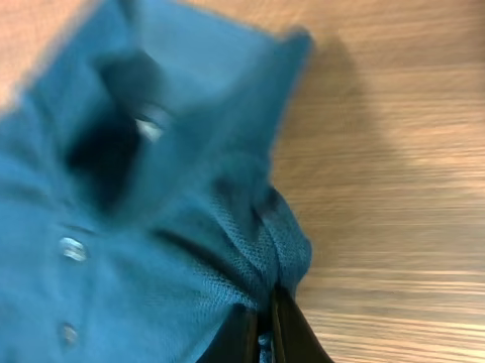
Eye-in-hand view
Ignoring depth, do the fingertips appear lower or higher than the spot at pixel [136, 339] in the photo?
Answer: higher
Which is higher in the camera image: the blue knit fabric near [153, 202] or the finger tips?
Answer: the blue knit fabric near [153, 202]
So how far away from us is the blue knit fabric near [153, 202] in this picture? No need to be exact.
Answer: about 7 inches
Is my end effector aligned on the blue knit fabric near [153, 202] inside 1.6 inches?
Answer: no
